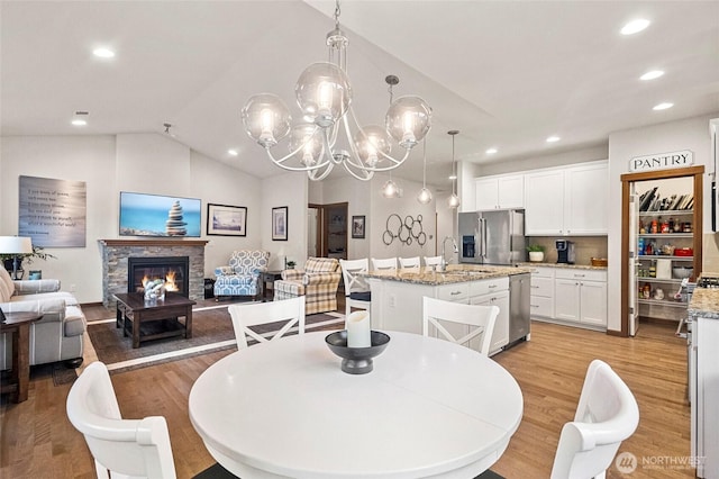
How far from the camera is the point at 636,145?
14.5ft

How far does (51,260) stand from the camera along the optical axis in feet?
18.7

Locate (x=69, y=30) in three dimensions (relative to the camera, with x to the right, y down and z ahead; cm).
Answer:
(-235, -168, 285)

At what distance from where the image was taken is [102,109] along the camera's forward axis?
15.7ft

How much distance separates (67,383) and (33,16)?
2.87m

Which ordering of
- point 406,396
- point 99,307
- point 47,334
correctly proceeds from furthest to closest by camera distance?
point 99,307 → point 47,334 → point 406,396

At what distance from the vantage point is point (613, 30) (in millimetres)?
2371

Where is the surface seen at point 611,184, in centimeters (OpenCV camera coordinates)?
(329, -71, 459)

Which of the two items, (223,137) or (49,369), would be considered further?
(223,137)

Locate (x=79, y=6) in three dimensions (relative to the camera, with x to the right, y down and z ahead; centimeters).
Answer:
(-204, -170, 256)

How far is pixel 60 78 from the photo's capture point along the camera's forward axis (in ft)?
11.9

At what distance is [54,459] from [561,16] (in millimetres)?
3948

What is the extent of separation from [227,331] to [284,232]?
11.5 feet

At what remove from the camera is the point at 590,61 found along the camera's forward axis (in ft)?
9.07

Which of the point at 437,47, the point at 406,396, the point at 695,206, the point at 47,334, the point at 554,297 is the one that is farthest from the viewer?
the point at 554,297

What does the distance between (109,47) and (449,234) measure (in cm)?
853

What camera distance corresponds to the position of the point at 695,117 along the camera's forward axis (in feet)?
13.2

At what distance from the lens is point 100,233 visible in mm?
6207

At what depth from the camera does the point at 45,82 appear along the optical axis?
3711 millimetres

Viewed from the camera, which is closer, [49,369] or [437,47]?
[437,47]

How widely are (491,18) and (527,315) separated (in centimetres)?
324

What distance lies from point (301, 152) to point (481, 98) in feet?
6.39

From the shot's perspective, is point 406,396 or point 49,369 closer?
point 406,396
